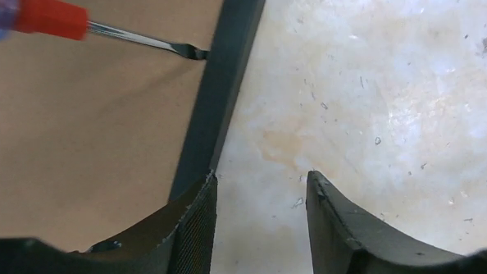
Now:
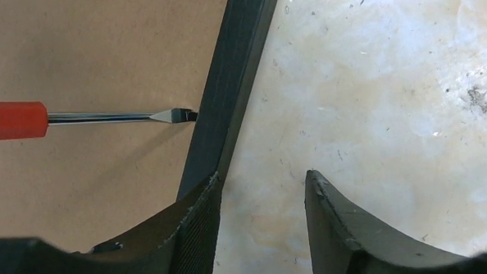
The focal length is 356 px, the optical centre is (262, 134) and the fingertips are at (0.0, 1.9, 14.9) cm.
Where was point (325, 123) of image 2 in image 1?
[354, 50]
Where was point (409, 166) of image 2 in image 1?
[422, 99]
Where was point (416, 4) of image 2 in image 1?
out of view
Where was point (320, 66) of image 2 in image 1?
out of view
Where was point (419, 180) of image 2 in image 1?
[427, 115]
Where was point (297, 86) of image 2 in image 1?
[333, 13]
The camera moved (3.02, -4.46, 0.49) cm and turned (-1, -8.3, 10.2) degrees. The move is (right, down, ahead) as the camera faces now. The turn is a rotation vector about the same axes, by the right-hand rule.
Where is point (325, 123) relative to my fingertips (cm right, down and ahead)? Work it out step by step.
In image 1: (354, 50)
Lens distortion: small
Without the rotation = (354, 50) rotated by (1, 8.3, -10.2) degrees = (394, 19)
Shift in y = 19 − 123 = -104 px
Pixels from centre = 19 − 134 = -115 px
Depth = (focal length × move down − pixels from centre × move ahead) ÷ shift = (356 × (-4.46) − (-115) × 0.49) ÷ (-104) = (-1587.76 − (-56.35)) ÷ (-104) = -1531.41 ÷ (-104) = 14.7 cm
Right of the camera = (x − centre x) × depth ÷ focal length = (325 − 262) × 14.7 ÷ 356 = 2.6 cm
Down from the camera = (y − centre y) × depth ÷ focal length = (123 − 134) × 14.7 ÷ 356 = -0.5 cm
Offset = (right, down, depth) − fingertips = (2.6, -0.5, 14.7) − (0.0, 1.9, 14.9) = (2.6, -2.4, -0.2) cm
Would closing now pinch that exact spot? no
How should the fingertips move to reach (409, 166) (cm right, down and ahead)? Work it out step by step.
In image 1: (422, 99)
Lens distortion: small
Without the rotation = (422, 99) rotated by (1, 8.3, -10.2) degrees = (479, 55)
Shift in y = 55 − 166 = -111 px
Pixels from centre = 55 − 134 = -79 px
Depth = (focal length × move down − pixels from centre × move ahead) ÷ shift = (356 × (-4.46) − (-79) × 0.49) ÷ (-111) = (-1587.76 − (-38.71)) ÷ (-111) = -1549.05 ÷ (-111) = 14.0 cm
Right of the camera = (x − centre x) × depth ÷ focal length = (409 − 262) × 14.0 ÷ 356 = 5.8 cm
Down from the camera = (y − centre y) × depth ÷ focal length = (166 − 134) × 14.0 ÷ 356 = 1.3 cm
Offset = (right, down, depth) − fingertips = (5.8, 1.3, 14.0) − (0.0, 1.9, 14.9) = (5.8, -0.6, -0.9) cm
Would closing now pinch that exact spot? no
